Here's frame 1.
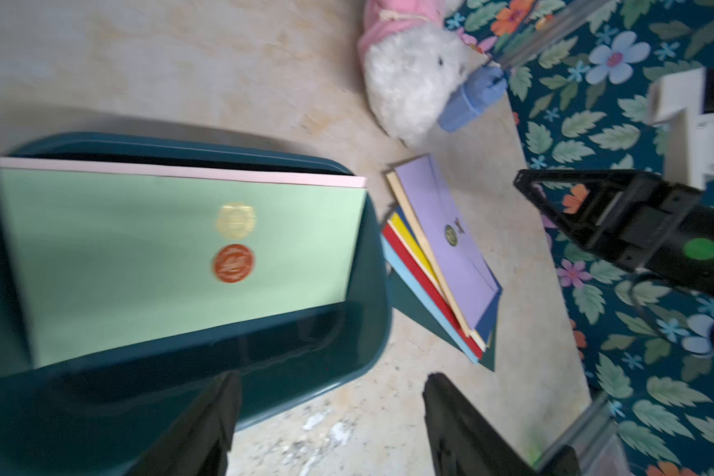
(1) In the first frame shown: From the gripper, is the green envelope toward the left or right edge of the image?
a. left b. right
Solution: a.
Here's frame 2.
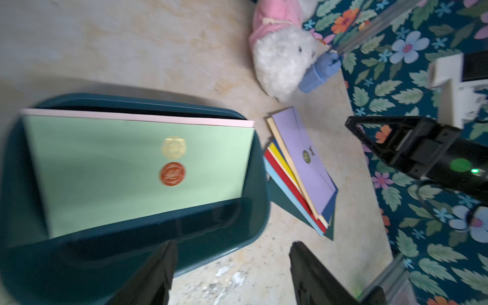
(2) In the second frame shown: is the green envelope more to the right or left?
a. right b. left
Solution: b.
